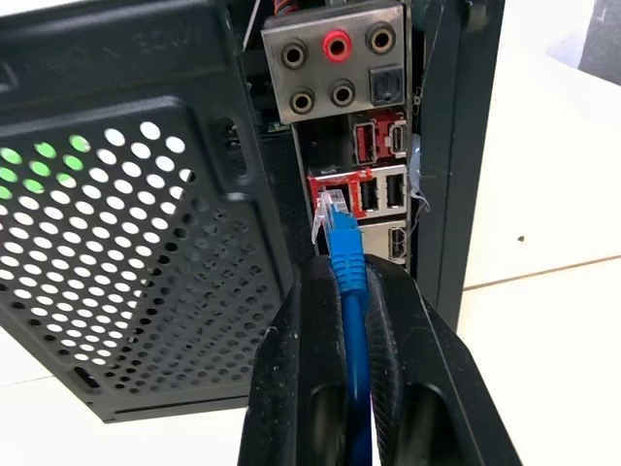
**Pick the nearer of the point at (89, 167) and the point at (415, 205).**
The point at (89, 167)

**the depth at the port located at (338, 192)? No need to be exact. Say it as you would aloud.**
One hundred thirty-one millimetres

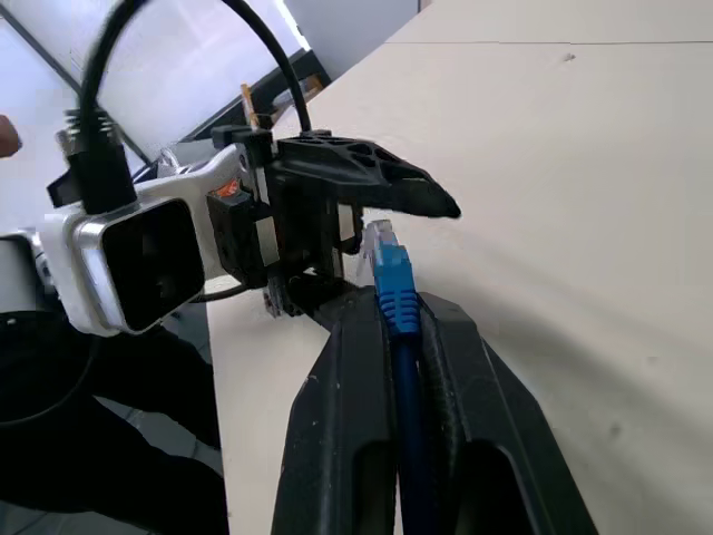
**Pick the nearer of the point at (120, 145) and the point at (269, 233).**
The point at (120, 145)

**the depth at the point at (546, 368)? No need to be exact. Say it as you would aloud.**
One hundred seventy-six millimetres

